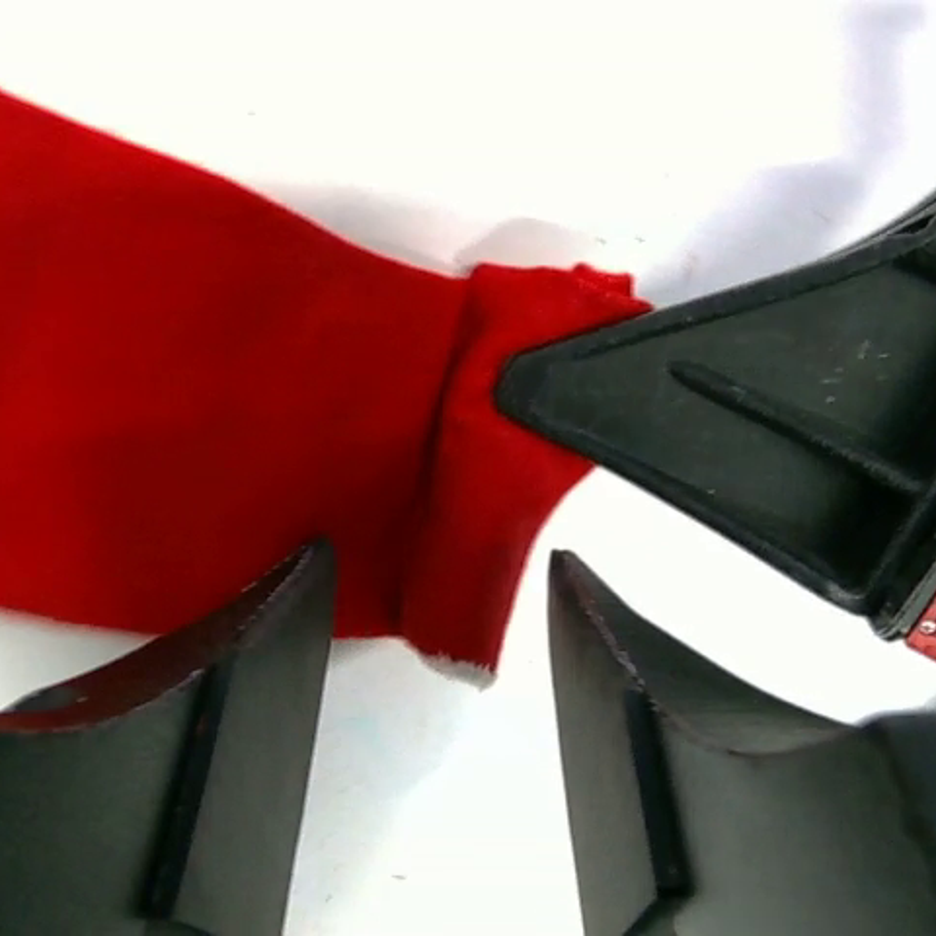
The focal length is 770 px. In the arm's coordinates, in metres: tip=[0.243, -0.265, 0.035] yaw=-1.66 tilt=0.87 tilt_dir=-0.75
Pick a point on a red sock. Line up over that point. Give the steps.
Red sock: pixel (133, 381)
Where the gripper would land: (386, 534)
Error right in the image ≈ -0.048 m
Error up in the image ≈ 0.036 m
Image right, in the arm's axes = (cos(yaw), sin(yaw)) = (cos(-1.66), sin(-1.66)) = (-0.089, -0.996)
Image up, in the arm's axes = (-sin(yaw), cos(yaw)) = (0.996, -0.089)
Move = error right × image right + error up × image up = -0.048 × (-0.089, -0.996) + 0.036 × (0.996, -0.089) = (0.040, 0.045) m
Target = tip + move = (0.243, -0.265) + (0.040, 0.045) = (0.283, -0.220) m
Distance to move = √(0.040² + 0.045²) = 0.060 m
Lined up to begin with (within 0.02 m)? 0.060 ≥ 0.02, so no
